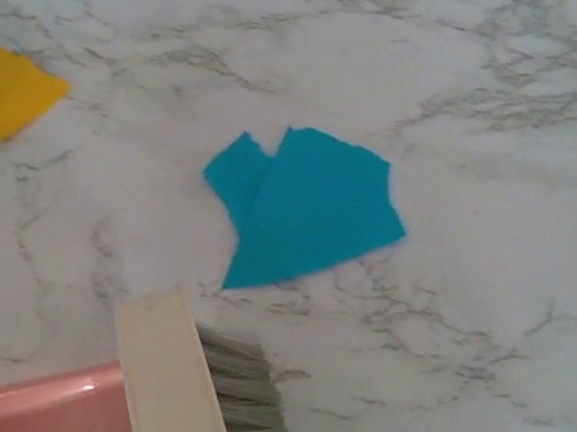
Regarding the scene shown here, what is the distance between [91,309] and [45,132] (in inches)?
3.75

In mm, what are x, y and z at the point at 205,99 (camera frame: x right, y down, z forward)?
(-40, -56, 293)

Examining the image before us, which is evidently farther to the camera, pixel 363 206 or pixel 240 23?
pixel 240 23

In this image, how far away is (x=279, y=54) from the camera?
11.91 inches

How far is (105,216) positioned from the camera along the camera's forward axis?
26.9 centimetres

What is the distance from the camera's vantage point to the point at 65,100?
0.965 feet

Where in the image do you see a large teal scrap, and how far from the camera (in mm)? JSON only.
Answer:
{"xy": [310, 209], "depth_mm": 269}

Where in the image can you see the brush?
(180, 417)

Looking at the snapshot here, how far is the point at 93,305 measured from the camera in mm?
252

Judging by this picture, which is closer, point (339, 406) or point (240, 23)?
point (339, 406)

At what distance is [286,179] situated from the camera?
27.5 centimetres

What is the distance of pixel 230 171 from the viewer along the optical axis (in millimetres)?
277

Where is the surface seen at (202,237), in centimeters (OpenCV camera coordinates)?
(-3.8, 1.0, 26.4)

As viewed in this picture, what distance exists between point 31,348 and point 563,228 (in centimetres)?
22.8

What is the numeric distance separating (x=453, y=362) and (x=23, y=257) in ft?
0.617

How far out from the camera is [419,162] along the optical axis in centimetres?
27.8

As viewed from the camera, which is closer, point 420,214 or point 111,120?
point 420,214

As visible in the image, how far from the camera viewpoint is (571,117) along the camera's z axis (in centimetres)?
28.6

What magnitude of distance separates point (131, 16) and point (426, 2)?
149mm
